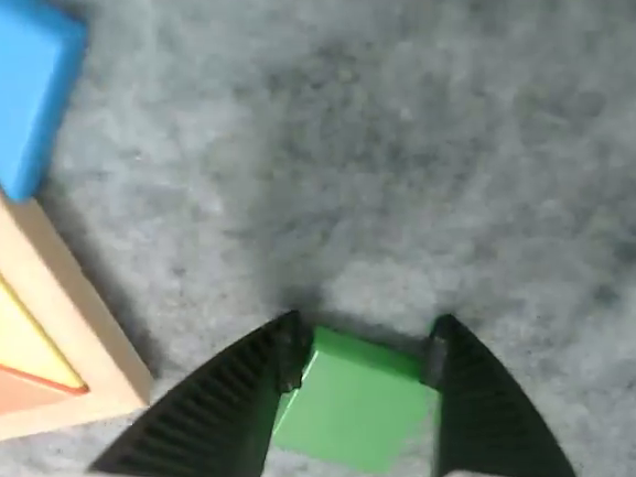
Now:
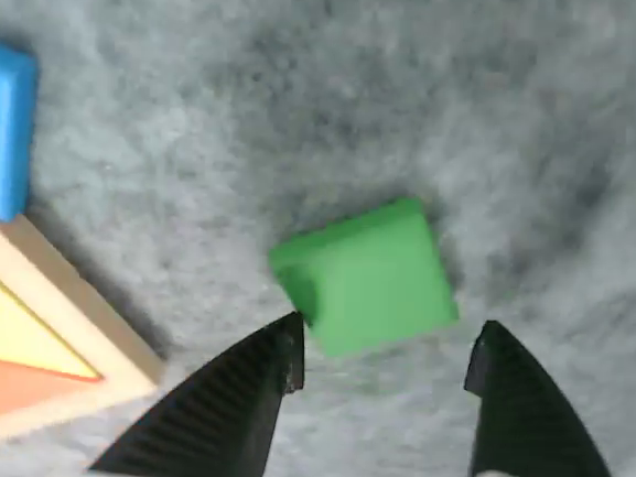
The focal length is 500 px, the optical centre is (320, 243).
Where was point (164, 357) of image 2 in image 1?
[156, 373]
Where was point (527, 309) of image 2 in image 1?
[545, 361]
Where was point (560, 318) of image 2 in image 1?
[573, 378]
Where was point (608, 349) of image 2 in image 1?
[615, 415]
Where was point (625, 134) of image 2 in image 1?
out of view
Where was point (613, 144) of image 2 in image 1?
out of view
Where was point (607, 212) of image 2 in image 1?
out of view
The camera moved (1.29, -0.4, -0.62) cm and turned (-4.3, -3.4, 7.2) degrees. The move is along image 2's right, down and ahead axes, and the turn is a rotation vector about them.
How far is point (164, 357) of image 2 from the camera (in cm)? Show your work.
Match in image 1: (156, 373)
Lens distortion: small
Without the rotation = (156, 373) rotated by (4.3, 3.4, -7.2) degrees = (205, 349)
Parallax in x = 205 - 164 = 41 px
Pixels from centre = 205 - 320 = -115 px
Depth = (focal length * move right - pixels from centre * move ahead) / parallax = (500 * 1.29 - (-115) * (-0.62)) / 41 = (645 - 71.3) / 41 = 573.7 / 41 = 14.0 cm
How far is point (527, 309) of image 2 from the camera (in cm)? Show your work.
Match in image 1: (545, 361)
Lens distortion: small
Without the rotation = (545, 361) rotated by (4.3, 3.4, -7.2) degrees = (590, 294)
Parallax in x = 590 - 527 = 63 px
Pixels from centre = 590 - 320 = 270 px
Depth = (focal length * move right - pixels from centre * move ahead) / parallax = (500 * 1.29 - 270 * (-0.62)) / 63 = (645 - (-167.4)) / 63 = 812.4 / 63 = 12.9 cm
